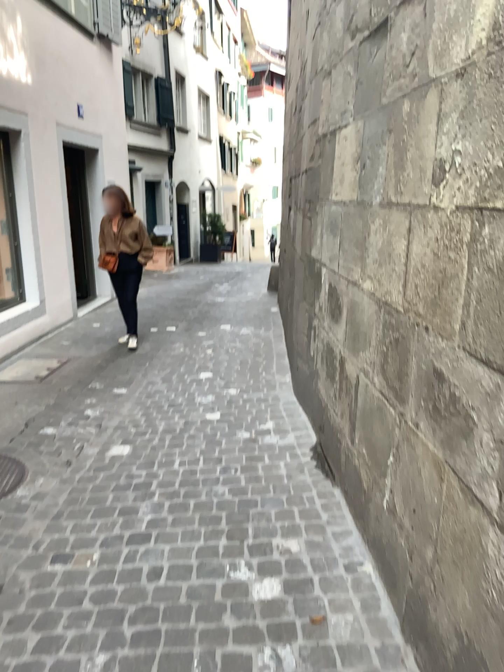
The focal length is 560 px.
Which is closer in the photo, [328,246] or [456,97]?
[456,97]

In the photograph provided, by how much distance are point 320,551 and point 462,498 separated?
38.7 inches

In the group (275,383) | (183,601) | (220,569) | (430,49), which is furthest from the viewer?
(275,383)

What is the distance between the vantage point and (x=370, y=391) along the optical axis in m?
2.27

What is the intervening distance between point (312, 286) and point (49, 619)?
2435 millimetres

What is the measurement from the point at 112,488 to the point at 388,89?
2197mm

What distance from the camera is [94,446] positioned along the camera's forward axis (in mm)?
3299

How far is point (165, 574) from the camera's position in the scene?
215 cm

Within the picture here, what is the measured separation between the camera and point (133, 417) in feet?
12.3

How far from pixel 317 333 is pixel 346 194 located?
101 cm

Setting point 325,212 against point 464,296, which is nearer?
point 464,296

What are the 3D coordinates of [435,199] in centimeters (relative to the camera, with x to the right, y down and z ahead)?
(52, -37, 159)

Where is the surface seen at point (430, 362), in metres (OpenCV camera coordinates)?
(0.52, 0.10, 1.64)

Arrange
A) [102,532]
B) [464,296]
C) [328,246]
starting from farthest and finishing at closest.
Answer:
[328,246] → [102,532] → [464,296]

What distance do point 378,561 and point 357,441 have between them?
51cm

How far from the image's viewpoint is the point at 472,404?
1.38 m

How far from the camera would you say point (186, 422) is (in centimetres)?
362

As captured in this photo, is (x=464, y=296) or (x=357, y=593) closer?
(x=464, y=296)

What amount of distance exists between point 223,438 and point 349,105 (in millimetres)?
1955

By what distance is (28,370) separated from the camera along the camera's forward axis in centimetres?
489

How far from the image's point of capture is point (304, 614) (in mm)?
1926

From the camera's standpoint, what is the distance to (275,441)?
3.28 meters

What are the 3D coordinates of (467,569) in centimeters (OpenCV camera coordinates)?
(54, 60, 140)
